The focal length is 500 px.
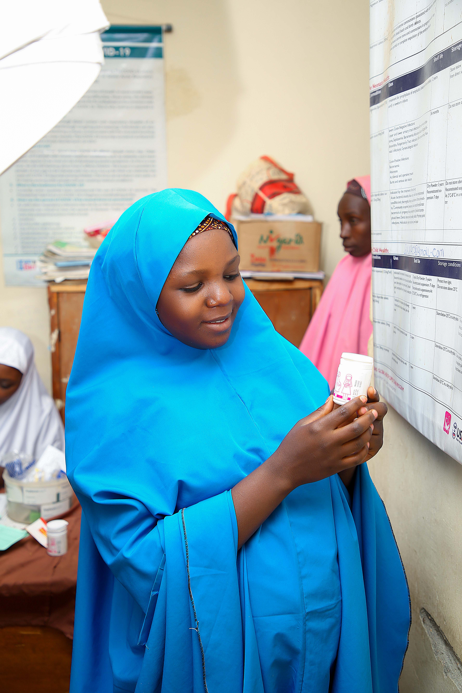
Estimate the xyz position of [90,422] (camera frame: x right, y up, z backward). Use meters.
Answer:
(-0.29, -0.15, -1.03)

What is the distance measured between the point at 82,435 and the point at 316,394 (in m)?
0.52

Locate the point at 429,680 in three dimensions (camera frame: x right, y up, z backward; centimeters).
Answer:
(47, -79, -119)

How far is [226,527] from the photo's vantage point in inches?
35.1

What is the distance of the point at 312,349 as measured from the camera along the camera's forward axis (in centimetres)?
277

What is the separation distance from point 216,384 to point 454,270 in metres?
0.50

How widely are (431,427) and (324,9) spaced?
307 cm

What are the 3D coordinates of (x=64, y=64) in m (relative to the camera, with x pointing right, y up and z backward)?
(-0.33, 0.56, -1.01)

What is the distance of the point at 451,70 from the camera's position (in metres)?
0.90

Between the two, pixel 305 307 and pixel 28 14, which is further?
pixel 305 307

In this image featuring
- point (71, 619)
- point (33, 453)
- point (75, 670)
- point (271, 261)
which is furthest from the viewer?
point (271, 261)

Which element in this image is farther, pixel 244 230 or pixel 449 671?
pixel 244 230

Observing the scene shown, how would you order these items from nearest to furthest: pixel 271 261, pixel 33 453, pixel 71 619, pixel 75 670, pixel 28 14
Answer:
1. pixel 28 14
2. pixel 75 670
3. pixel 71 619
4. pixel 33 453
5. pixel 271 261

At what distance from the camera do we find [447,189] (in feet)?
3.05

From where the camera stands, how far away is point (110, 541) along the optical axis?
3.14 ft

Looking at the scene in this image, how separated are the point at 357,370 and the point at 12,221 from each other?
9.88ft

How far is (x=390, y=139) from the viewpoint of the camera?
1.18 m

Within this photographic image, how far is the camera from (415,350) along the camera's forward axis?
1.10 m

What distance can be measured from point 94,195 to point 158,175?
0.43 meters

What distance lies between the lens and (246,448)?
100 centimetres

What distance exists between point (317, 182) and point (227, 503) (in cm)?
280

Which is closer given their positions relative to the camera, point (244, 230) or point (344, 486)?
point (344, 486)

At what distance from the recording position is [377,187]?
128 cm
